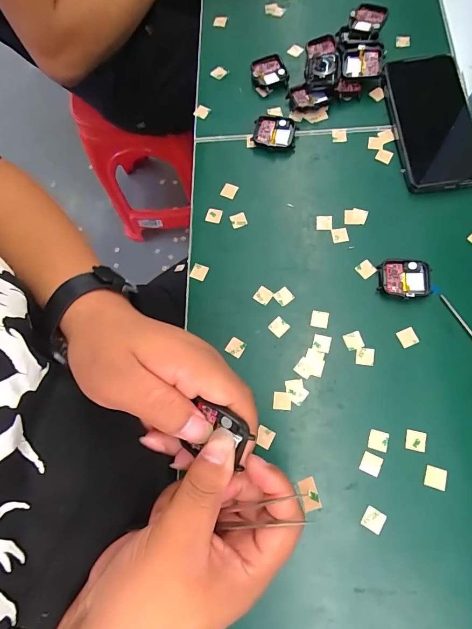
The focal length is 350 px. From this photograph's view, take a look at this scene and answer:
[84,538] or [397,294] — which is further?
[397,294]

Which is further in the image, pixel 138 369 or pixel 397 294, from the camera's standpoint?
pixel 397 294

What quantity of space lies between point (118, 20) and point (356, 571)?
0.742 metres

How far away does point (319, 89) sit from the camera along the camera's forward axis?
384 mm

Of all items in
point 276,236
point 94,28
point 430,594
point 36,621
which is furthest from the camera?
point 94,28

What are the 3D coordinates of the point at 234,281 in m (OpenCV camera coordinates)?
(0.002, -0.031, 0.341)

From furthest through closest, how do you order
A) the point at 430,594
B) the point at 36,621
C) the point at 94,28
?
the point at 94,28 → the point at 430,594 → the point at 36,621

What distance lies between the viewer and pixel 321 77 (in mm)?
381

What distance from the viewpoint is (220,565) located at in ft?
0.590

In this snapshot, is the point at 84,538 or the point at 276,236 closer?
the point at 84,538

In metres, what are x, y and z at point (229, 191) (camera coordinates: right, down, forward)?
(-0.004, -0.130, 0.373)

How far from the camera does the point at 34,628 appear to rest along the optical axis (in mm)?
195

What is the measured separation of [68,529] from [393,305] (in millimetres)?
302

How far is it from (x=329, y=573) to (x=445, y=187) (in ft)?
1.203

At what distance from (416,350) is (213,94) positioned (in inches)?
14.68

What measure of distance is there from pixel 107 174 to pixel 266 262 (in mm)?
830

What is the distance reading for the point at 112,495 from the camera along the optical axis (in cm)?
24.2

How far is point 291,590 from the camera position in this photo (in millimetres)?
251

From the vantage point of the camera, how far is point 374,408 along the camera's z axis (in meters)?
0.284

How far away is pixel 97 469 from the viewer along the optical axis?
0.246 meters

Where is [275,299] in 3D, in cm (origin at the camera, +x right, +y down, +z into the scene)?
(4.0, -1.4, 33.0)

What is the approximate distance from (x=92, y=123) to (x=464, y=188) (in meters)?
0.813

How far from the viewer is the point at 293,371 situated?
0.304 m
